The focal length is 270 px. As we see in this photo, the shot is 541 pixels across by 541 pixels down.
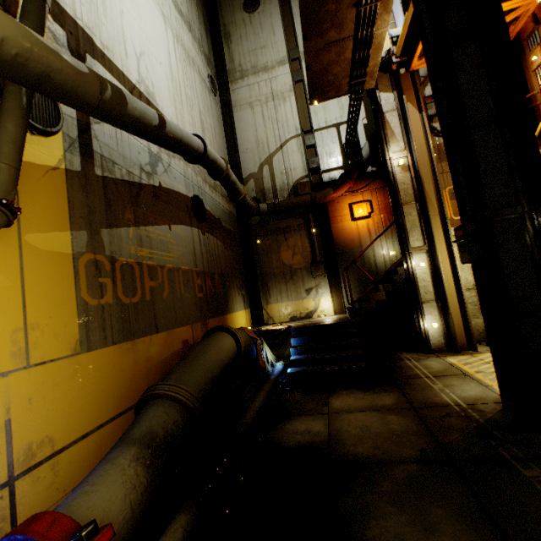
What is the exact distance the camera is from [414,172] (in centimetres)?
825

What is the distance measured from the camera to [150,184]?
5.95 metres

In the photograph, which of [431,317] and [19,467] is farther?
[431,317]

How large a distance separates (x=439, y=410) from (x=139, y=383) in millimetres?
5132

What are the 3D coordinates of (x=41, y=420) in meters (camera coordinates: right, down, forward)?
(-2.60, 1.70, 3.07)

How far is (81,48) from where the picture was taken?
182 inches

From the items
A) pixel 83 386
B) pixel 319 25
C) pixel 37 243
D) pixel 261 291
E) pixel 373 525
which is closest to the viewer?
pixel 373 525

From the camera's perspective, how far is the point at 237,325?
9680 millimetres

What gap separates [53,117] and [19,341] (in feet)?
10.1

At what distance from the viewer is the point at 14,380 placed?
2.88 metres

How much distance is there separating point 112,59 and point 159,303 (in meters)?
4.95

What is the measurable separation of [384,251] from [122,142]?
30.7ft

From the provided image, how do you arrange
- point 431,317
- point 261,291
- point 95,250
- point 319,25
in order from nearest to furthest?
1. point 95,250
2. point 319,25
3. point 431,317
4. point 261,291

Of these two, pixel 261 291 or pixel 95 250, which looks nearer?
pixel 95 250

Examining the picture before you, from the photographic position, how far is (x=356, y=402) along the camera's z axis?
5.38 m

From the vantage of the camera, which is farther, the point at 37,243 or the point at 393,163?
the point at 393,163

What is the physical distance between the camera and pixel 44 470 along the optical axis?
3014 mm

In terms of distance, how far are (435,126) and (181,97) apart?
9.51 metres

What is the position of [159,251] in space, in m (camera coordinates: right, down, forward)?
(-2.40, -0.41, 5.83)

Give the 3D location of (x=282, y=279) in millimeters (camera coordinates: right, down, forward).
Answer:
(522, 378, 11516)

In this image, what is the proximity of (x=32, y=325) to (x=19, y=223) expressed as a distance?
1.20 metres

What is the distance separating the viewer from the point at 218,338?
5438 mm

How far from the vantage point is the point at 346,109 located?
11.4 metres
